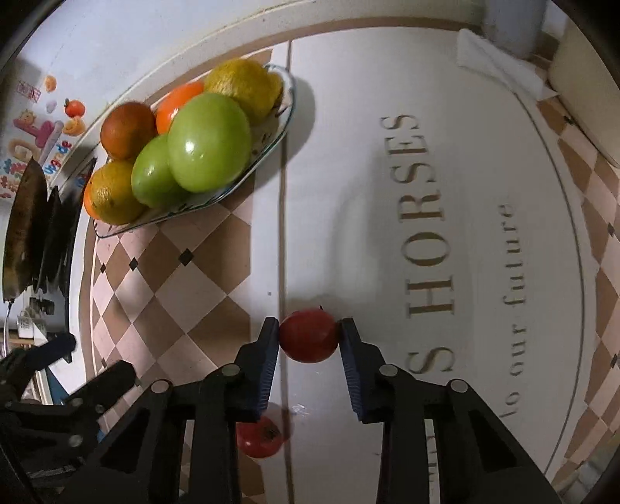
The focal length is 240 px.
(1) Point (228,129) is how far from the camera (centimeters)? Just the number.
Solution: 10.7
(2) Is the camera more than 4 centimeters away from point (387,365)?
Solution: yes
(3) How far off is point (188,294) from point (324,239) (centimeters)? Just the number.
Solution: 11.2
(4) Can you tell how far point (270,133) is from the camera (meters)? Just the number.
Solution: 0.154
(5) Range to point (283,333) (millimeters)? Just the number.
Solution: 115
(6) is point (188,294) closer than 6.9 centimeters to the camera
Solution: no
